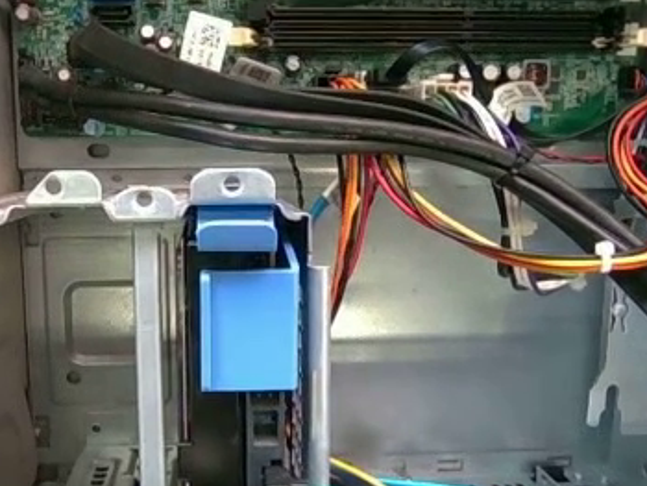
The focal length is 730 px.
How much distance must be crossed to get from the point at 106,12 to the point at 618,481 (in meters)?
0.28

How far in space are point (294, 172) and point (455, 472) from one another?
0.15 m

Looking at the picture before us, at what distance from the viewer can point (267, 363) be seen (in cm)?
15.5

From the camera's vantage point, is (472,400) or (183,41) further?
(472,400)

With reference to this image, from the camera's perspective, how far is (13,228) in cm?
28.0

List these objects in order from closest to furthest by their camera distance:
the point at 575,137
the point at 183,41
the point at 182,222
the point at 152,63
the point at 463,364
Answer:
the point at 182,222 < the point at 152,63 < the point at 183,41 < the point at 575,137 < the point at 463,364

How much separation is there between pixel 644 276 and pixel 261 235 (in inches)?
5.34

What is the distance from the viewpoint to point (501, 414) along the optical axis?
0.34m

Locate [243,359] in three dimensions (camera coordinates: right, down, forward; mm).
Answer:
(-17, 25, 154)

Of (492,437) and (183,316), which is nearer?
(183,316)

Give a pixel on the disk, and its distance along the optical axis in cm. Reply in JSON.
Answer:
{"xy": [250, 320], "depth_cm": 15.4}

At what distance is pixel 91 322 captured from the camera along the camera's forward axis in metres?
0.30

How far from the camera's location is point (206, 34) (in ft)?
0.90

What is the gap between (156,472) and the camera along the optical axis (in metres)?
0.16

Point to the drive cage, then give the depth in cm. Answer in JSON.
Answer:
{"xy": [97, 383], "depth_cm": 30.0}

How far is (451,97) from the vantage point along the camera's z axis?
0.892 ft

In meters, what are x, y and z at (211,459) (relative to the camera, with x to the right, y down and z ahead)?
(-0.025, 0.048, 0.159)

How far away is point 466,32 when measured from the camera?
0.951 feet

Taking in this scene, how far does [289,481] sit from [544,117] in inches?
7.88
